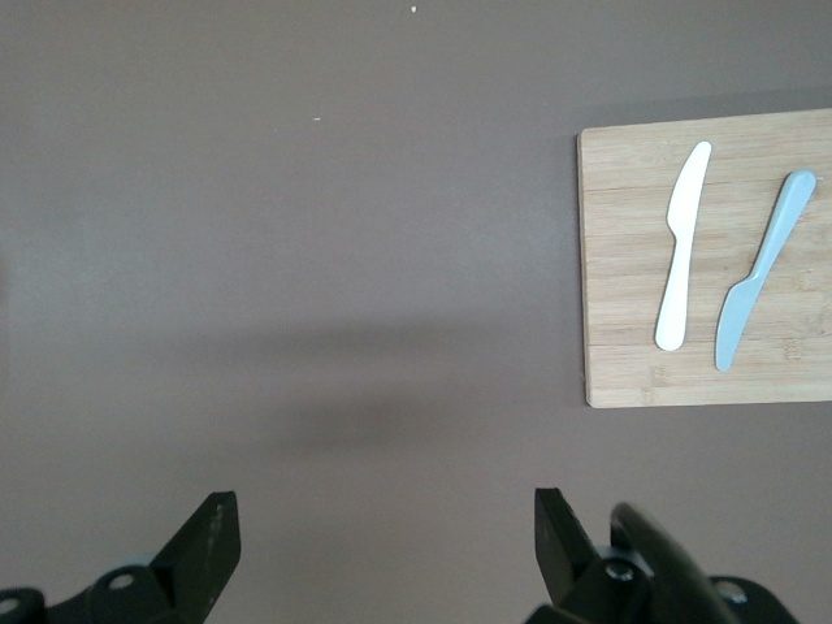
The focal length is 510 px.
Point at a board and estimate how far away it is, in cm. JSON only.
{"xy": [628, 163], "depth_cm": 41.8}
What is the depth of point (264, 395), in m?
0.473
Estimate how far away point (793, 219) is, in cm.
40.7
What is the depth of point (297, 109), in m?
0.453
